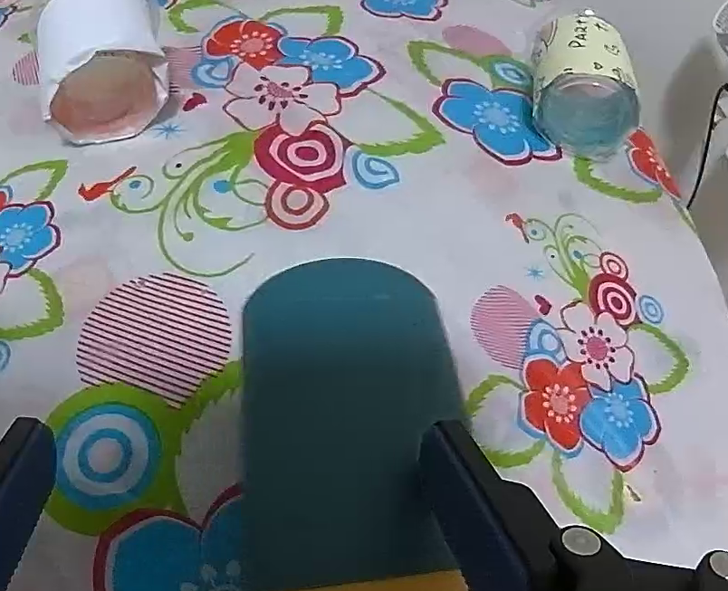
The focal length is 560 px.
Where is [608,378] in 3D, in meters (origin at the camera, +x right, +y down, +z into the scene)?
(0.105, 0.035, 0.219)

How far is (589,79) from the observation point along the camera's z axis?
0.27 m

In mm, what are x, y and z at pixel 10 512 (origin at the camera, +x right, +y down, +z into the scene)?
(-59, 39, 77)

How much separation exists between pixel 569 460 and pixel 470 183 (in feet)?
0.47

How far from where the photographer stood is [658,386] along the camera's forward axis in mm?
221

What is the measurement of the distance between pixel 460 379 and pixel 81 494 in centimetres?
13.9

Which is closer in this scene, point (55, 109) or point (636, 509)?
point (636, 509)

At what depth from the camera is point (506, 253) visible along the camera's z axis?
25.0cm

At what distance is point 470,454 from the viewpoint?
0.334ft

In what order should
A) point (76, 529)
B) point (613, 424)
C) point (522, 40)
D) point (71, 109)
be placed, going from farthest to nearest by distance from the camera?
point (522, 40) > point (71, 109) > point (613, 424) > point (76, 529)

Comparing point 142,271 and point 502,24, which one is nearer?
point 142,271

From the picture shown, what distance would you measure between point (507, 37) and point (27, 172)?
355mm

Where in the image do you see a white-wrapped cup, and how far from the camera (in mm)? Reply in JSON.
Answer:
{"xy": [106, 70], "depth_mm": 223}

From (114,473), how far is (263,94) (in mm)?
220

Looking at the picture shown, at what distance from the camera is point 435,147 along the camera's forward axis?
28.9 centimetres

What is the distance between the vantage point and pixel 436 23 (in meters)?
0.39

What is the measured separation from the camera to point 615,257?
26.2 cm

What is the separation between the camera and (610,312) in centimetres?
24.0

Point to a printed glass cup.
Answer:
[590, 83]
